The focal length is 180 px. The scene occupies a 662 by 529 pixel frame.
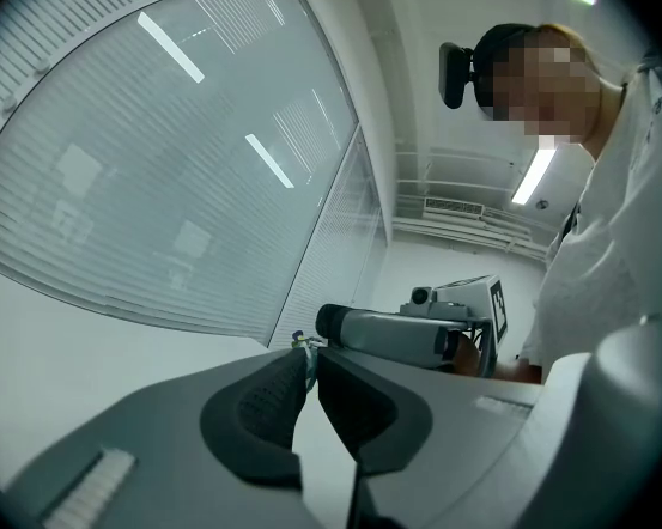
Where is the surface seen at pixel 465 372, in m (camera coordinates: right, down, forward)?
(0.114, 0.091, 0.122)

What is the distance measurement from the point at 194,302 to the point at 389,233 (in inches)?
114.68

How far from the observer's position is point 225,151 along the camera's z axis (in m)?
0.428

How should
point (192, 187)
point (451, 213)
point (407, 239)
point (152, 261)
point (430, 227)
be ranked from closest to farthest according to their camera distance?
point (152, 261) < point (192, 187) < point (451, 213) < point (430, 227) < point (407, 239)

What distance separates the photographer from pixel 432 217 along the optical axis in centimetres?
263.9

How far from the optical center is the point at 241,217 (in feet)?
1.779

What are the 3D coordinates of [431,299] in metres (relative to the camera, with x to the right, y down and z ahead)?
(0.105, 0.037, 0.176)

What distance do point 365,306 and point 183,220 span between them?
7.998 ft

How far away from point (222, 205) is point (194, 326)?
0.392 metres

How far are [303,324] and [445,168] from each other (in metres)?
2.886

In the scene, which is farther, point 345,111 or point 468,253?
point 468,253

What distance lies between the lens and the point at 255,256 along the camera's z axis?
0.637 m

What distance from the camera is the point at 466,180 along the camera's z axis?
2309mm

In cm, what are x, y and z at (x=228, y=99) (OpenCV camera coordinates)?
(-29.7, -49.8, 36.9)

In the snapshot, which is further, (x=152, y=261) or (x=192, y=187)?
(x=192, y=187)

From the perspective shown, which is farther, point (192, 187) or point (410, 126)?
point (410, 126)

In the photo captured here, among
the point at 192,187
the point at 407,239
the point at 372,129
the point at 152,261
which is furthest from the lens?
the point at 407,239

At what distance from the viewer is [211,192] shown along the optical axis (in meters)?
0.429

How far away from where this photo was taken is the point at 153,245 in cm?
32.2

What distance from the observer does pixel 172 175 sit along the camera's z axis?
0.321 m

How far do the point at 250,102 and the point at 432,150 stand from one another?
2.573 metres

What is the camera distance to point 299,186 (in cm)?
76.5

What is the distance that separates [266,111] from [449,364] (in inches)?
31.56
